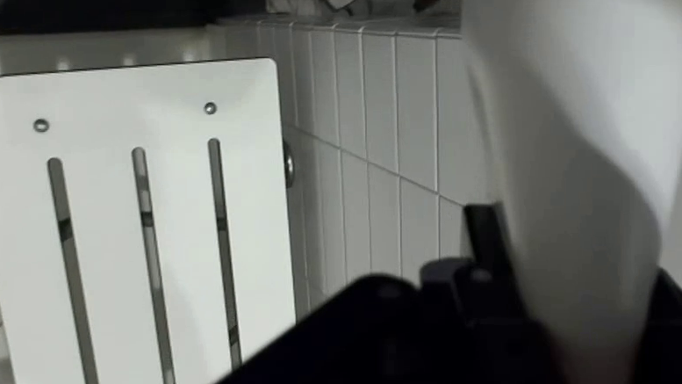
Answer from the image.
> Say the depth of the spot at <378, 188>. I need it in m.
Estimated at 0.698 m.
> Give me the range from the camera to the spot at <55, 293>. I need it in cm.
The camera is 79.3 cm from the spot at <55, 293>.
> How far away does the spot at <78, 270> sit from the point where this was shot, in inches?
31.4 in.
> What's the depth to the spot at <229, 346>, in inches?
About 35.1 in.
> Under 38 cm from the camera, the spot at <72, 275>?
nope
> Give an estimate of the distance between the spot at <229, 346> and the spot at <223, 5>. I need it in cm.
Straight line: 67.6 cm.
